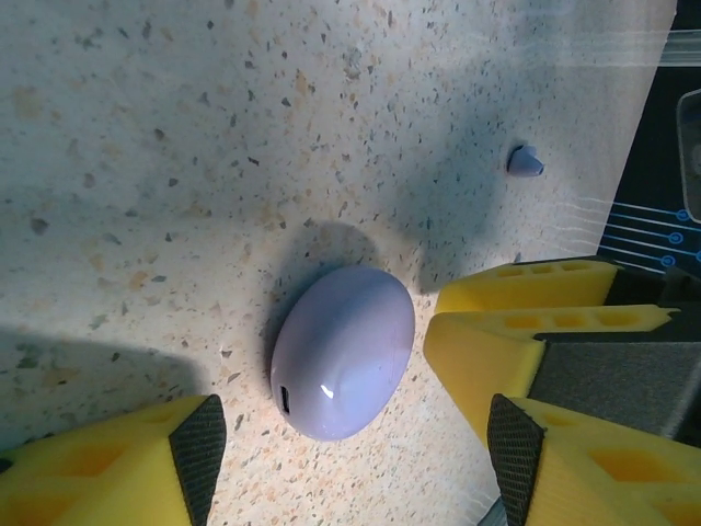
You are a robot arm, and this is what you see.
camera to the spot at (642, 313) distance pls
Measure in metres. about 0.11 metres
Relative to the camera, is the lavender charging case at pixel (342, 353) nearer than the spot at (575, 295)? yes
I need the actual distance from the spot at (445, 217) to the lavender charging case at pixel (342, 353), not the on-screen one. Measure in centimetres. about 9 centimetres
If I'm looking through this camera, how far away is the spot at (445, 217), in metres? about 0.17 metres
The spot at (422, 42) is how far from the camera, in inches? about 5 inches
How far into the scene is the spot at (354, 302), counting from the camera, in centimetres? about 11 centimetres
